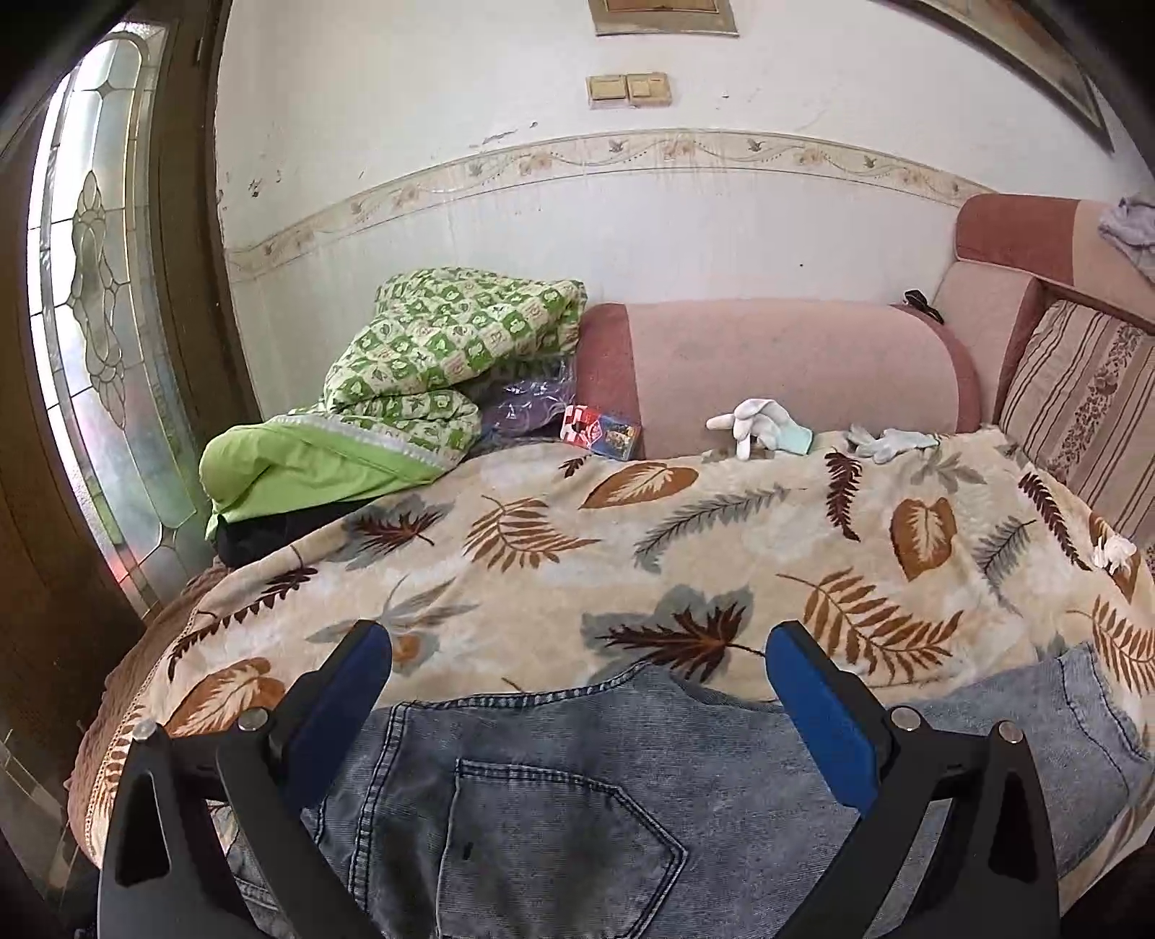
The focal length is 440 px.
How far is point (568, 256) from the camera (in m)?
0.825
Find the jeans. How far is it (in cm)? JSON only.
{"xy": [647, 803], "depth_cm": 20.2}
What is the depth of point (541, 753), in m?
0.224
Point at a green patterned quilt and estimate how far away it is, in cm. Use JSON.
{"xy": [390, 422], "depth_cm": 57.1}
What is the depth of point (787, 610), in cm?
34.6
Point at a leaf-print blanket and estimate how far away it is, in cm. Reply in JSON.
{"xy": [547, 565], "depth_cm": 44.3}
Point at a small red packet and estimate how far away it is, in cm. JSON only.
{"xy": [603, 435], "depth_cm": 66.9}
